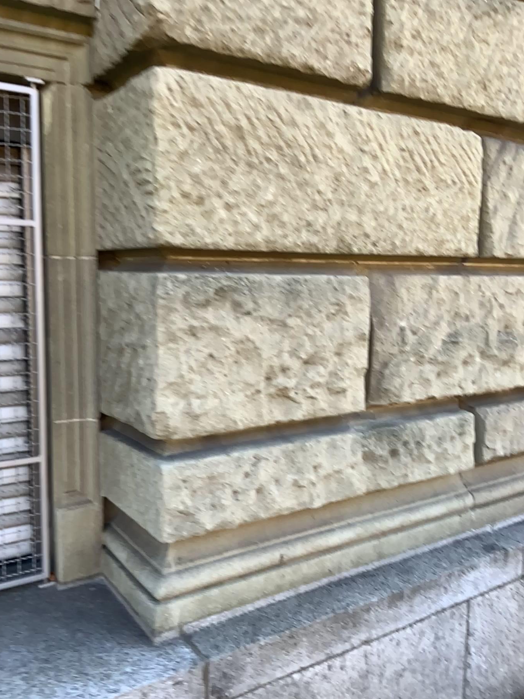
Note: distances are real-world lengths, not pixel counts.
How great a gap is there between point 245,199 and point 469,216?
1.00 m

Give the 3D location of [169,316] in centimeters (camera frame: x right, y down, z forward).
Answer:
(-24, -9, 158)

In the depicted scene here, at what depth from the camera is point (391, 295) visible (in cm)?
211

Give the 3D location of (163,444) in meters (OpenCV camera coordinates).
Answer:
(-0.27, 0.26, 1.70)

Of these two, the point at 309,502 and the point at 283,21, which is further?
the point at 309,502

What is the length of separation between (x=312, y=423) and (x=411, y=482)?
0.57m

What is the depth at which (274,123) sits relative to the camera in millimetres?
1728

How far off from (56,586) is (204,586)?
18.5 inches

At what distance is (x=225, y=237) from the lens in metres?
1.68

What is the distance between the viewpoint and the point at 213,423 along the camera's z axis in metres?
1.74

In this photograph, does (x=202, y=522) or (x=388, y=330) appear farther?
(x=388, y=330)

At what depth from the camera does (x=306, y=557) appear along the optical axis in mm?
1994

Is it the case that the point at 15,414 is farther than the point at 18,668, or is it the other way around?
the point at 15,414

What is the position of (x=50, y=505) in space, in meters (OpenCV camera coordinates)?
(-0.67, 0.49, 1.95)

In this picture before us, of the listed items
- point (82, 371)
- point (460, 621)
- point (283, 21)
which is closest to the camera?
point (283, 21)

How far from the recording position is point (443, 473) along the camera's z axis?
7.82 ft

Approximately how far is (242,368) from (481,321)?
1097 mm

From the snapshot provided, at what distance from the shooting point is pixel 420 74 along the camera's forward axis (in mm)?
2050

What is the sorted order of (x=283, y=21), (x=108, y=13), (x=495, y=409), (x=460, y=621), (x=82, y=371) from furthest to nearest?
(x=495, y=409), (x=460, y=621), (x=82, y=371), (x=283, y=21), (x=108, y=13)

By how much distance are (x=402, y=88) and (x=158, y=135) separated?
0.94 m

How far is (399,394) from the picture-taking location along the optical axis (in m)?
2.16

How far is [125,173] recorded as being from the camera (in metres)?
1.60

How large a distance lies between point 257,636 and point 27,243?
1.31 meters
